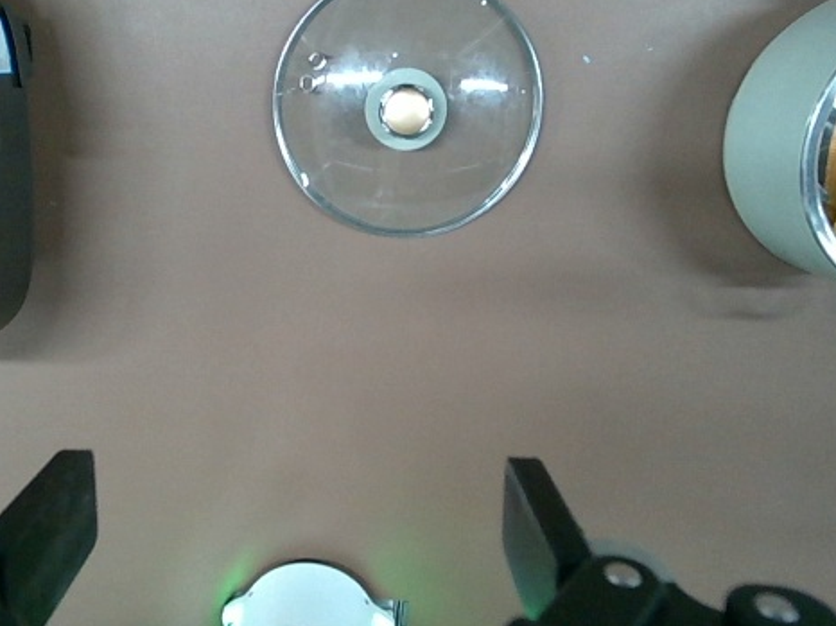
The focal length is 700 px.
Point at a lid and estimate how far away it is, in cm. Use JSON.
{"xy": [409, 99], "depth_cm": 57.4}
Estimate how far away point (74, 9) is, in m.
0.619
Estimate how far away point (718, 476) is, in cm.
70.5
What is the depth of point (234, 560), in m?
0.750
